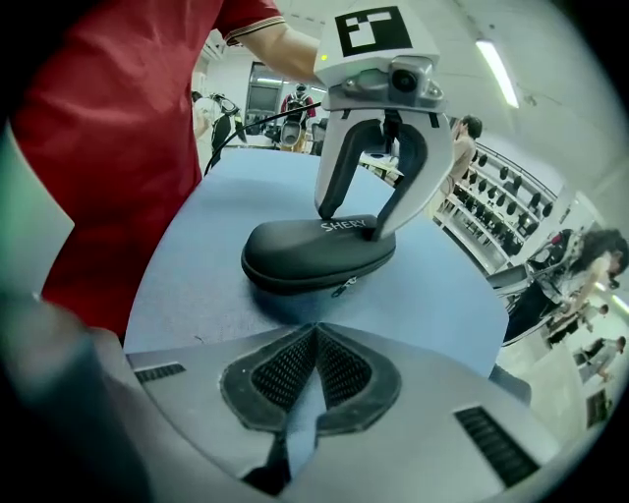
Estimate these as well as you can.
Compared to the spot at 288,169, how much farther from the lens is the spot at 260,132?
330.4 cm.
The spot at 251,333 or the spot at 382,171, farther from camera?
The spot at 382,171.
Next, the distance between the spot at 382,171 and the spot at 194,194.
194.8 cm.
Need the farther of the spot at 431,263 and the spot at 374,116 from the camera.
The spot at 431,263.
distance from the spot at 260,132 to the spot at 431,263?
542.2 cm.
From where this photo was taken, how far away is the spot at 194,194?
22.2 cm.
